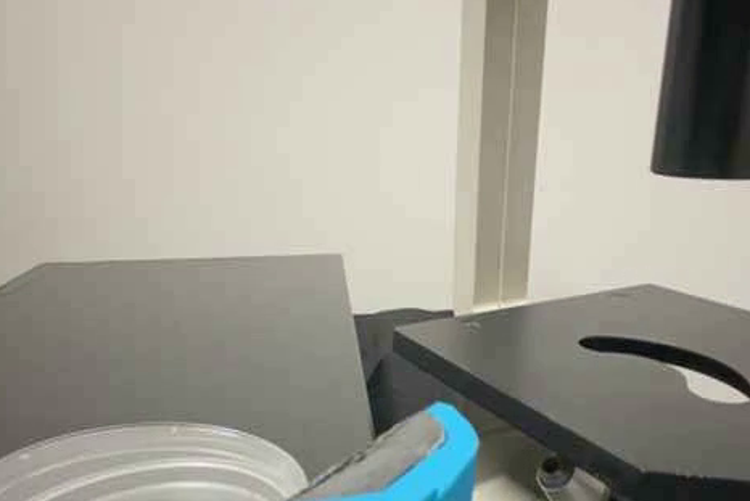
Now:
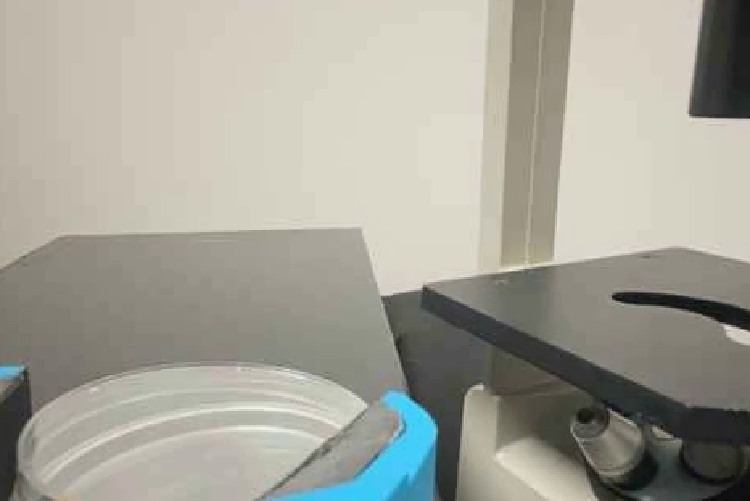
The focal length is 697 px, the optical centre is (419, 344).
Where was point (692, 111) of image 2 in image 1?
[654, 167]
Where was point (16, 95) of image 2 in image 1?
out of view
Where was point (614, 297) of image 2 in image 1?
[582, 343]
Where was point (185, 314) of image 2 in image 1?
[159, 353]
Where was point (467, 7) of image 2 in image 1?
[450, 29]
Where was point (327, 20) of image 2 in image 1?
[311, 41]
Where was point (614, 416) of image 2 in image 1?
[577, 468]
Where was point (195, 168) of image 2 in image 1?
[178, 186]
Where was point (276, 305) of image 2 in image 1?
[250, 342]
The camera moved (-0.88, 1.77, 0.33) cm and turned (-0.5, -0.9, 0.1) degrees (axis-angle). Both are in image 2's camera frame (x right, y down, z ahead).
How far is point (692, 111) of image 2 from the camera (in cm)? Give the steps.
In image 1: (654, 167)
Lens distortion: small
Without the rotation = (654, 167) rotated by (0.5, 0.9, -0.1) degrees = (666, 159)
Disparity in y = 159 - 111 = 48 px
Pixels from centre = 159 - 344 = -185 px
Depth = (focal length × move down - pixels from centre × move ahead) / disparity = (697 × 1.77 - (-185) × 0.33) / 48 = (1233.69 - (-61.05)) / 48 = 1294.74 / 48 = 27.0 cm
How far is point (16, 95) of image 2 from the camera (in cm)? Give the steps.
In image 1: out of view, so can't triangulate
Depth by eye ≈ 95.6 cm
